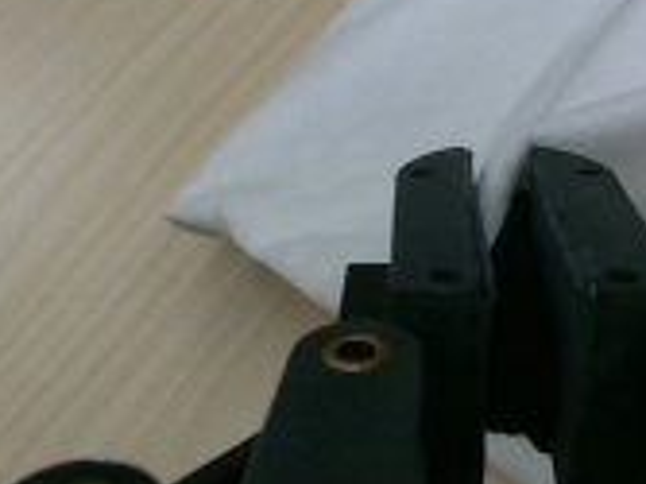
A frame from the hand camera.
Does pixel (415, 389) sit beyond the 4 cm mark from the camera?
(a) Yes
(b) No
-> (a) Yes
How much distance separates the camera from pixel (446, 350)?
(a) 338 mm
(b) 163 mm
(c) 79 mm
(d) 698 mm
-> (c) 79 mm
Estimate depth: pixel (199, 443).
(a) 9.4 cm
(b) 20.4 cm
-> (b) 20.4 cm
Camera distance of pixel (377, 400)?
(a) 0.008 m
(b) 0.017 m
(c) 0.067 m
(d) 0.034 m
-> (c) 0.067 m
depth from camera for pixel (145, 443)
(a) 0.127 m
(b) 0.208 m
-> (b) 0.208 m
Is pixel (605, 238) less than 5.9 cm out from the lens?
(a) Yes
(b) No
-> (b) No
